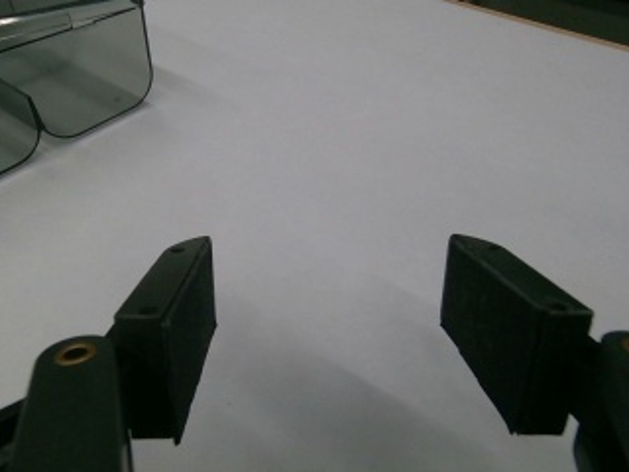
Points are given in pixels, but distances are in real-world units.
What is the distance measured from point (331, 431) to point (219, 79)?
0.639 feet

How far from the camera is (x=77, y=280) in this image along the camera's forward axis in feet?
0.453

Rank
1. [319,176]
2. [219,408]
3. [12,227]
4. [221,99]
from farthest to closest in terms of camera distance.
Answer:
[221,99]
[319,176]
[12,227]
[219,408]

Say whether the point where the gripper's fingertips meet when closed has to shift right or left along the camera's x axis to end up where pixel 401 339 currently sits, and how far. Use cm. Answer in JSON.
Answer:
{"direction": "right", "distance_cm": 2.5}

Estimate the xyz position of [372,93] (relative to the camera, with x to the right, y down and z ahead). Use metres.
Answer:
(0.033, -0.081, 0.245)

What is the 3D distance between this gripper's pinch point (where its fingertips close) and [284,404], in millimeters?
43

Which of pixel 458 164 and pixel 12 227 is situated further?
pixel 458 164

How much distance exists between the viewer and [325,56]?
10.69 inches

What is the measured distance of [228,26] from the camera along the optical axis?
28.8 centimetres

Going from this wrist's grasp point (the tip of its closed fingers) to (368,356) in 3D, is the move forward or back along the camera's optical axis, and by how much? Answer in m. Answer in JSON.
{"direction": "forward", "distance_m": 0.020}

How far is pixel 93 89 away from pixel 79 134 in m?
0.021

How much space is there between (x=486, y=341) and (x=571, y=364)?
0.052 feet

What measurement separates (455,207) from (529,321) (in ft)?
0.392

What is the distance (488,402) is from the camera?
127 millimetres

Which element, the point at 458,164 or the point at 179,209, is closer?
the point at 179,209

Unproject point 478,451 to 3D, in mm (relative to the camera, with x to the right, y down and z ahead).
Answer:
(44, 59, 118)

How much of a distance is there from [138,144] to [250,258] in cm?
8.4

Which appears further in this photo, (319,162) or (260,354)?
(319,162)

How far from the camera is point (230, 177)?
18.2 cm

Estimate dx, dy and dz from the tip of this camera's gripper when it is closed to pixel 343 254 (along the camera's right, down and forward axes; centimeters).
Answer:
(0.8, 0.0, 4.7)

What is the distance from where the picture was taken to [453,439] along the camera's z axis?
11.9cm

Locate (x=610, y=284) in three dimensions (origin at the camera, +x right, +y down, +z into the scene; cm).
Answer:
(11.0, 1.8, 16.5)

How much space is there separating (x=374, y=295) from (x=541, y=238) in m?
0.079

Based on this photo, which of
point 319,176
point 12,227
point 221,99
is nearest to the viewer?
point 12,227

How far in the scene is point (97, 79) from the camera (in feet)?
0.607

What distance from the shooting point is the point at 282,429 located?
11.5 cm

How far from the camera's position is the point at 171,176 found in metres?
0.178
